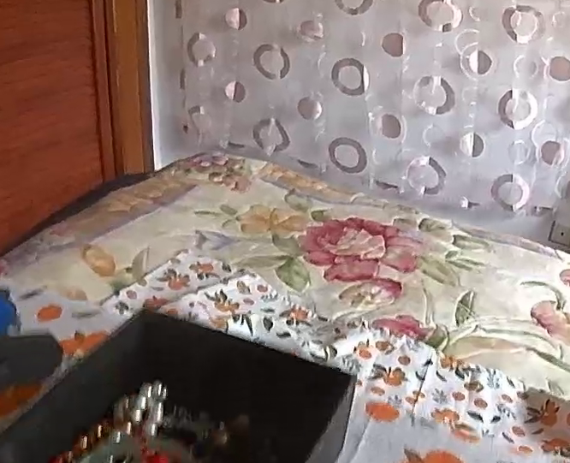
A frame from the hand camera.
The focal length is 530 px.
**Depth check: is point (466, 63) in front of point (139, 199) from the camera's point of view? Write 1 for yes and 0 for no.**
0

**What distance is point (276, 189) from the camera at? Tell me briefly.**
I'd estimate 4.5 feet.

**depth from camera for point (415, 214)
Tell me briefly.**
Around 4.3 feet.

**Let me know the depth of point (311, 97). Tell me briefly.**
The depth is 6.9 feet.

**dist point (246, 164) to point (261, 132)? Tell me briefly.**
2.6 feet or so.

